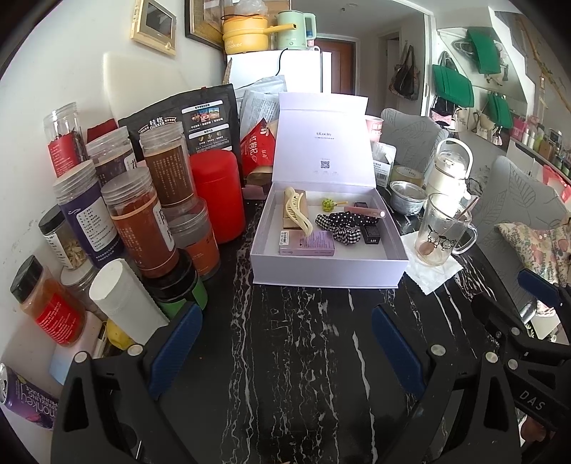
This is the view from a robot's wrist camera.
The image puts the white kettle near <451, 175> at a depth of 35.9 cm.
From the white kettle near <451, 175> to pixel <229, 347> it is 52.6 cm.
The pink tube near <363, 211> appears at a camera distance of 37.2 cm.
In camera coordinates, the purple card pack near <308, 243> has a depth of 36.0 cm.
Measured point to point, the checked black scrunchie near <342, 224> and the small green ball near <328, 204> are 8.1 cm apart.
